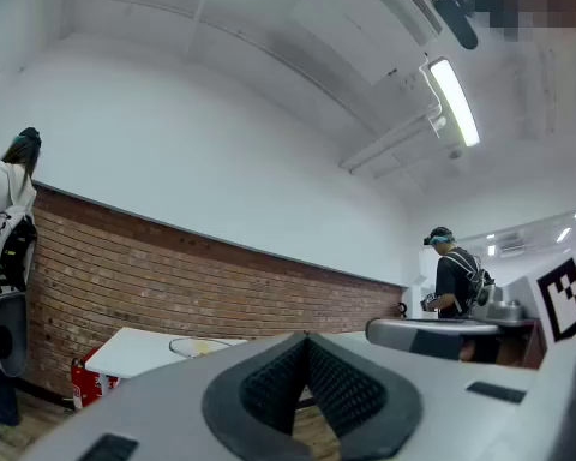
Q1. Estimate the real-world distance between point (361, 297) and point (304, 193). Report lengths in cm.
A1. 149.9 centimetres

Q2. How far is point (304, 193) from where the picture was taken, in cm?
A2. 185.0 centimetres

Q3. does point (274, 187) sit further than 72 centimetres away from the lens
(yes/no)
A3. yes

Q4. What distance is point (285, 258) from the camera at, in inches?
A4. 66.4 inches

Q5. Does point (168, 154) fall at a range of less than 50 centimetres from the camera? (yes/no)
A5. no

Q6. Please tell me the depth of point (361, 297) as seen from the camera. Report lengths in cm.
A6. 214.4 centimetres

